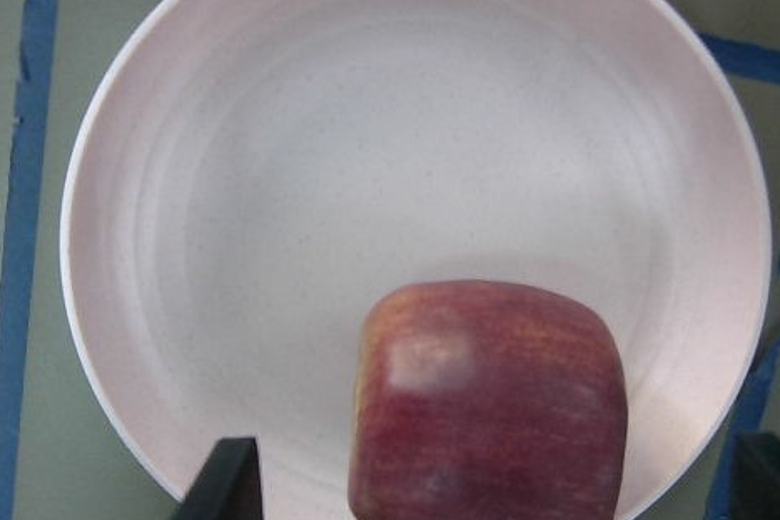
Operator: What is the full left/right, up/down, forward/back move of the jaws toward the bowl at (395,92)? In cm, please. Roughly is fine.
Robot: 3 left; 7 up; 9 forward
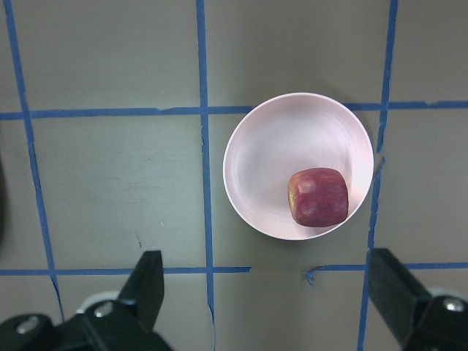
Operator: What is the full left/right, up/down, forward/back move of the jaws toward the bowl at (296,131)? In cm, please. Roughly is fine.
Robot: 6 right; 3 up; 31 forward
